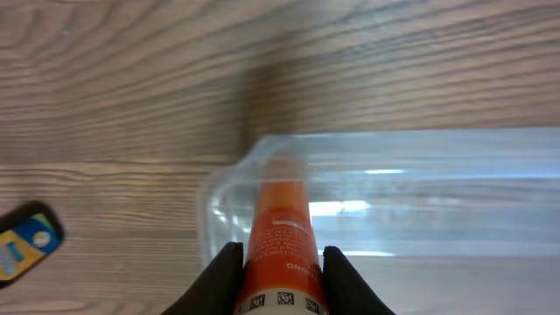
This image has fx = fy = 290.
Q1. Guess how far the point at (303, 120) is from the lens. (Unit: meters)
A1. I'd estimate 0.222 m.

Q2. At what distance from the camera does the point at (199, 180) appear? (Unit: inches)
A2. That's 9.7 in.

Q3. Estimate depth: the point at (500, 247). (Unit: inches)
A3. The point at (500, 247) sits about 9.7 in away.

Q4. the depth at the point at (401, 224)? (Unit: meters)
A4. It's roughly 0.246 m from the lens.

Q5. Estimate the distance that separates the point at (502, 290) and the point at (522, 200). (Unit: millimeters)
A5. I'd say 93 mm.

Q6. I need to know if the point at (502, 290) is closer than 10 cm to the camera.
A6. No.

